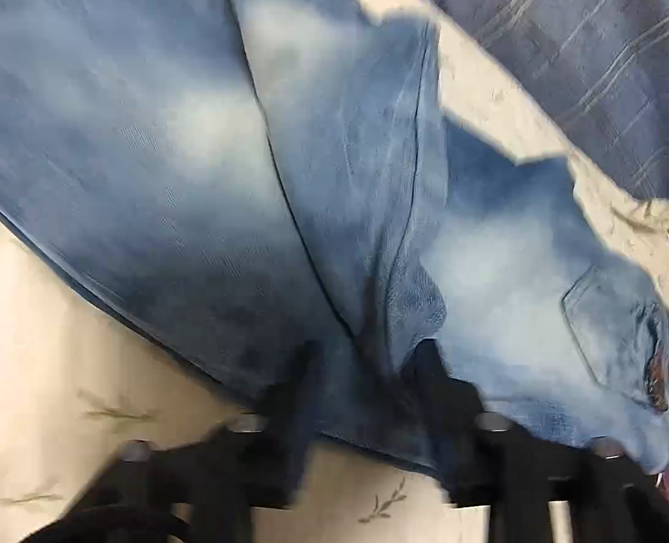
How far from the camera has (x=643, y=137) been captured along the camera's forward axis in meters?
0.404

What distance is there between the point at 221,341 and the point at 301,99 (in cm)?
9.4

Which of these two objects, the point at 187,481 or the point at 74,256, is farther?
the point at 74,256

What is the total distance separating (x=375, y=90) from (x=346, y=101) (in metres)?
0.019

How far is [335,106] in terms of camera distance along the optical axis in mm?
143

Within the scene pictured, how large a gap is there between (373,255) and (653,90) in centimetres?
54.4

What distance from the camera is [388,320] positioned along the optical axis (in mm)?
126

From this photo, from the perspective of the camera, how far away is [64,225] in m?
0.098

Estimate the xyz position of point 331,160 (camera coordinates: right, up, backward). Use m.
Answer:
(-0.001, 0.040, -0.136)

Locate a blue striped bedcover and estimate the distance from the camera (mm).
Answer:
[580, 18], 318 mm

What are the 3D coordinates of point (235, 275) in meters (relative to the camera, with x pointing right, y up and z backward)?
(-0.032, -0.002, -0.121)

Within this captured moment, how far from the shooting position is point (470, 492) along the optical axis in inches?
2.42

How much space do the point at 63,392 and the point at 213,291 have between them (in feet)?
0.205

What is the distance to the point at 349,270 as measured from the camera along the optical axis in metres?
0.132

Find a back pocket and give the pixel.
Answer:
[611, 320]

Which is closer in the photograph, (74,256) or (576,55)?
(74,256)

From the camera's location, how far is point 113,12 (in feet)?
0.363

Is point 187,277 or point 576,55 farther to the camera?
point 576,55

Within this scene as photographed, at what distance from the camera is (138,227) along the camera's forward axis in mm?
108
